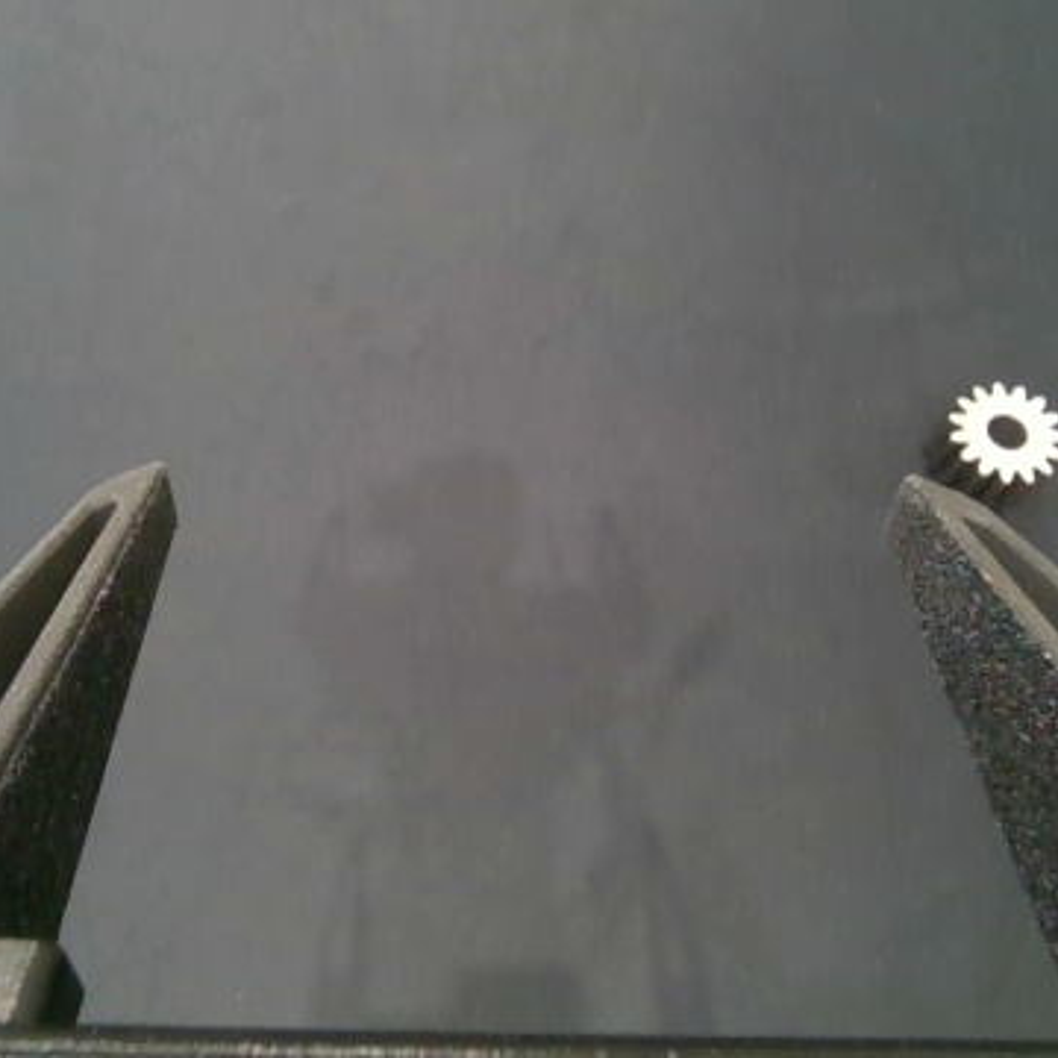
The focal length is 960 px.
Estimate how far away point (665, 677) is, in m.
0.356
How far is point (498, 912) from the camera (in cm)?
32.8
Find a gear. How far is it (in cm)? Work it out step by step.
Location: (997, 442)
Endpoints: (950, 417), (1052, 475)
Size in pixels = √((1052 - 950)² + (475 - 417)²) = 117 px
Actual size ≈ 4.1 cm
Distance from the camera = focal length · actual size / size in pixels = 960 · 4.1 / 117 = 33.6 cm
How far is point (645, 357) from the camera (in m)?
0.407
